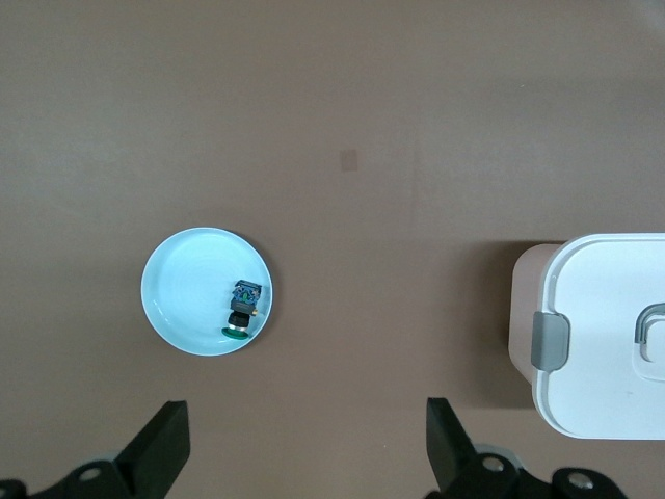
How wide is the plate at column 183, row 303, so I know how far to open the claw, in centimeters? Roughly 18.4 cm.
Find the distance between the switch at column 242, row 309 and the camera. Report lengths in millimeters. Roughly 555 mm.
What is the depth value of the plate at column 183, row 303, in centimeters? Roughly 57.8 cm.
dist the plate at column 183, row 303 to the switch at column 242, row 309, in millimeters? Roughly 94 mm.
